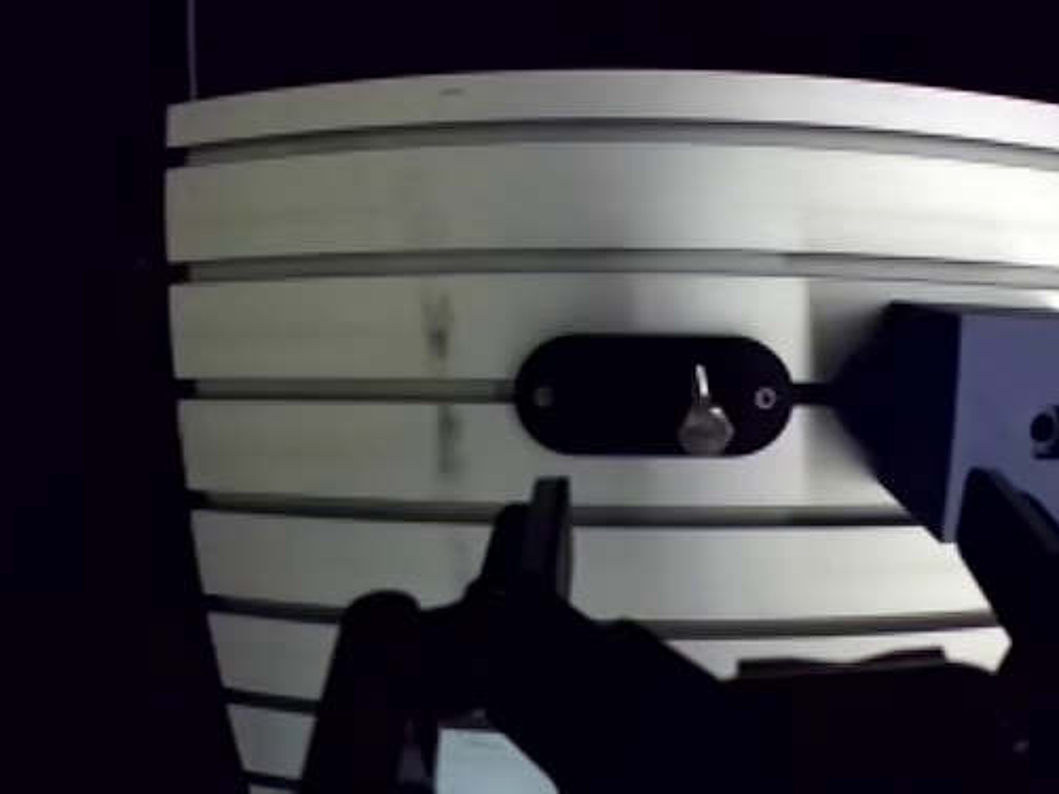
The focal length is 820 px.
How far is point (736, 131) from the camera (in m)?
0.30
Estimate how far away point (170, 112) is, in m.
0.29
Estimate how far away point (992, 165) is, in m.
0.29
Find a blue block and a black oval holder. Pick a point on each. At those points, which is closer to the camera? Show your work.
Blue block: pixel (1013, 412), depth ≈ 23.9 cm
Black oval holder: pixel (652, 395), depth ≈ 29.6 cm
Comparison: 23.9 < 29.6
Closer: blue block
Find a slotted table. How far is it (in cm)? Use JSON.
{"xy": [580, 210], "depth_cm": 29.8}
